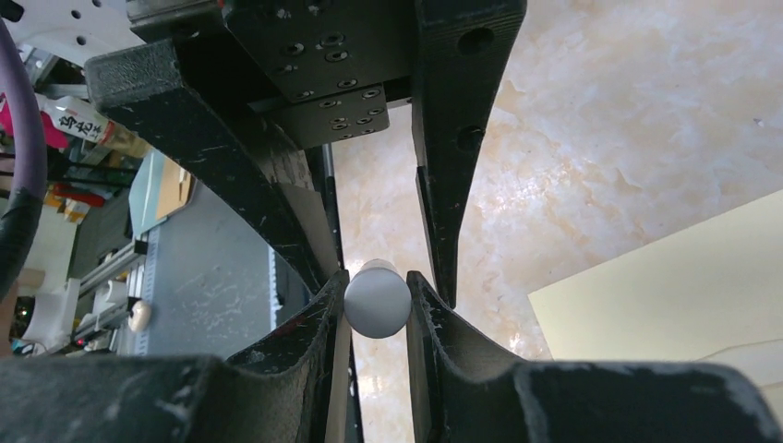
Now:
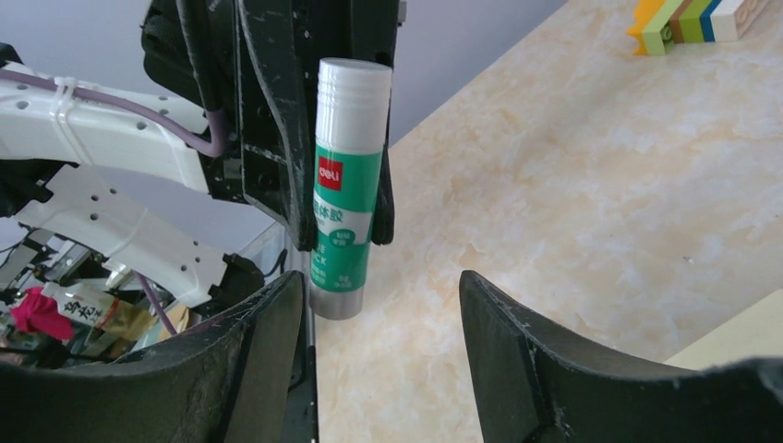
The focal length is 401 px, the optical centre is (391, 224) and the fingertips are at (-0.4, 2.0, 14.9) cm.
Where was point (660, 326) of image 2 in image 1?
[704, 189]
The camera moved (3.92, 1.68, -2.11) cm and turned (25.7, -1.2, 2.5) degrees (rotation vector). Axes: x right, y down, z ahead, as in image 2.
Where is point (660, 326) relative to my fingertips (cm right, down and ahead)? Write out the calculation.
Same point in image 1: (704, 189)
Lens distortion: small
Without the rotation = (704, 189) rotated by (-25.7, 1.2, -2.5) degrees = (738, 361)
Disparity in x = 738 − 660 = 78 px
Pixels from centre = 738 − 391 = 347 px
Depth = (focal length × move right − pixels from centre × move ahead) / disparity = (401 × 3.92 − 347 × (-2.11)) / 78 = (1571.92 − (-732.17)) / 78 = 2304.09 / 78 = 29.5 cm
Right of the camera ≈ 20.1 cm
Down from the camera ≈ 7.6 cm
From the fingertips = (right, down, depth) − fingertips = (20.1, 7.6, 29.5) − (-0.4, 2.0, 14.9) = (20.5, 5.6, 14.6) cm
Between the fingers? no
